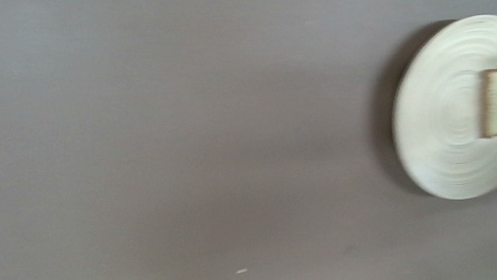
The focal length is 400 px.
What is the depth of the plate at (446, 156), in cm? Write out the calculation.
Actual size ≈ 29.6 cm
Edges: (461, 198), (474, 17)
Size in pixels = √((474 − 461)² + (198 − 17)²) = 181 px
Depth = focal length × actual size ÷ size in pixels = 400 × 29.6 ÷ 181 = 65.4 cm
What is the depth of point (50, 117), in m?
0.493
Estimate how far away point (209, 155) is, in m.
0.567
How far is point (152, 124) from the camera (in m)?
0.532
